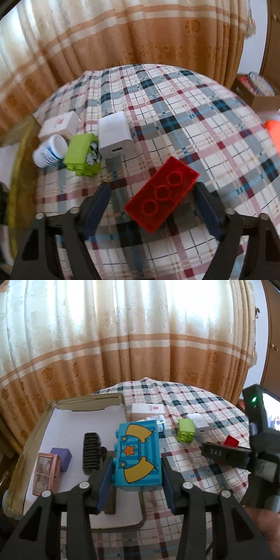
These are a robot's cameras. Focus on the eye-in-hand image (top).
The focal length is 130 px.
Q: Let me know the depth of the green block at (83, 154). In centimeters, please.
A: Its depth is about 12.9cm.
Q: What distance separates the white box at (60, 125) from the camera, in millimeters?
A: Approximately 182mm.
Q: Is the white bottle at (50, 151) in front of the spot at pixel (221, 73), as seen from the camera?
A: Yes.
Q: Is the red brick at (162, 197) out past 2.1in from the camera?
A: Yes.
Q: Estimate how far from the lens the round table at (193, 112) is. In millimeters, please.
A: I'd say 164mm.
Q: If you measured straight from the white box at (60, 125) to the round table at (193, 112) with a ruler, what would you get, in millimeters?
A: Best guess: 197mm.
